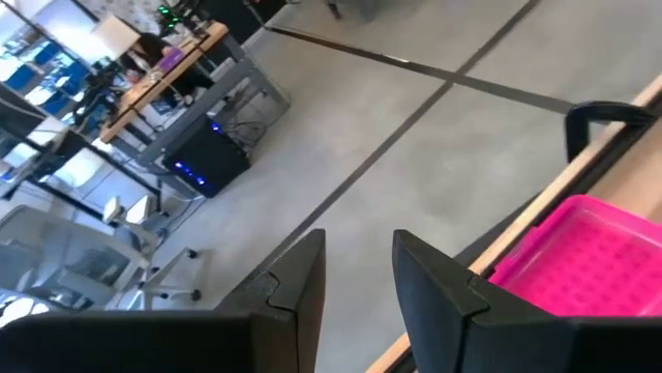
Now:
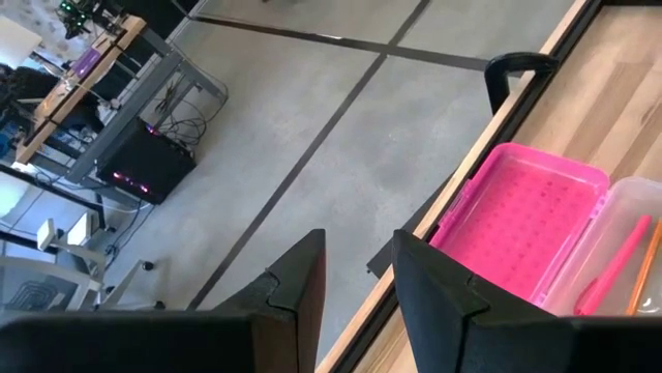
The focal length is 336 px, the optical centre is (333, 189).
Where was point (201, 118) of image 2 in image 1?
[262, 122]
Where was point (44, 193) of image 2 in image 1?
[115, 171]
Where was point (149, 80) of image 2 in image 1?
[221, 81]
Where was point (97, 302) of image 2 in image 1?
[143, 279]
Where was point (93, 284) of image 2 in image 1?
[143, 262]
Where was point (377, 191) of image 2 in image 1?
[423, 218]
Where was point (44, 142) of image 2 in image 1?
[124, 127]
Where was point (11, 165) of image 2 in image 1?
[92, 142]
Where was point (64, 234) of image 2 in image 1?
[125, 211]
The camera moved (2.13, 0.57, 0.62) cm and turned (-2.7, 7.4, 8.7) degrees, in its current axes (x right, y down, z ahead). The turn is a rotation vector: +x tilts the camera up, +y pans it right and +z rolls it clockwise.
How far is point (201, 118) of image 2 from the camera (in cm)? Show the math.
Match in image 1: (262, 122)
Lens distortion: small
With the camera's turn undone = (262, 122) rotated by (2.7, -7.4, -8.7) degrees = (203, 118)
Parallax in x = 203 - 201 = 2 px, too small to triangulate
Depth by eye ~ 287.3 cm
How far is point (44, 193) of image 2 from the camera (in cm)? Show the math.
Match in image 1: (115, 171)
Lens distortion: small
With the camera's turn undone = (115, 171) rotated by (2.7, -7.4, -8.7) degrees = (46, 193)
Parallax in x = 46 - 44 = 2 px, too small to triangulate
Depth by eye ~ 322.4 cm
